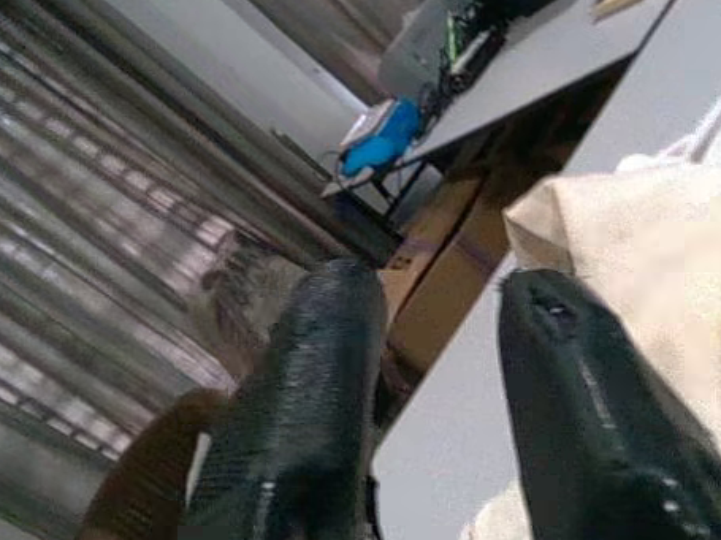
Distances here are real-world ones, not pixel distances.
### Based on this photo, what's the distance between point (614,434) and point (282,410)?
3.2 centimeters

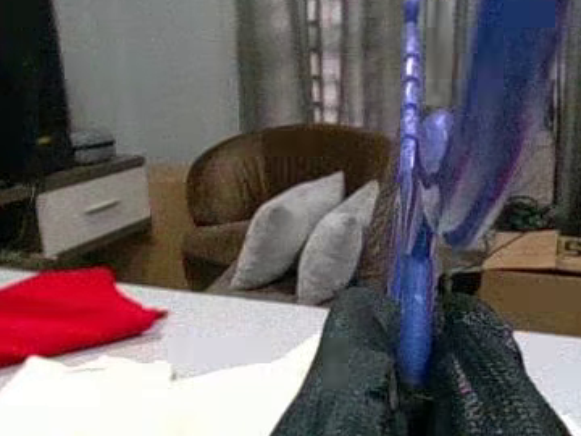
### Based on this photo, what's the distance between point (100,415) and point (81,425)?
1.1 centimeters

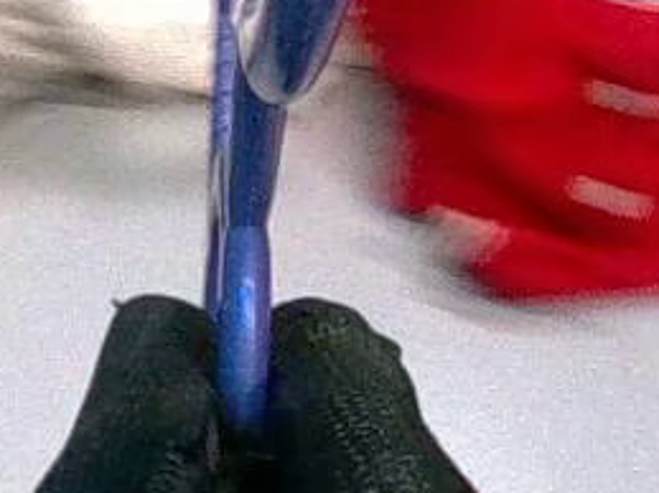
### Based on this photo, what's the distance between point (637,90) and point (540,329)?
10.6 centimeters

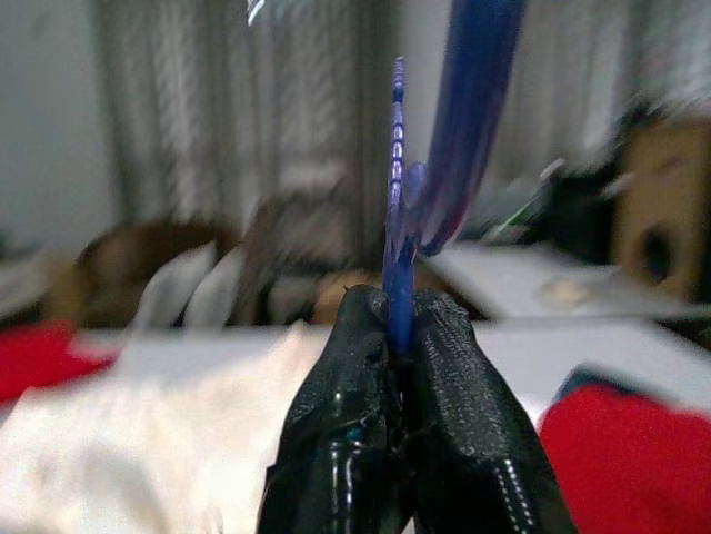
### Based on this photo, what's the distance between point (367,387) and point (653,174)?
101.5 centimeters

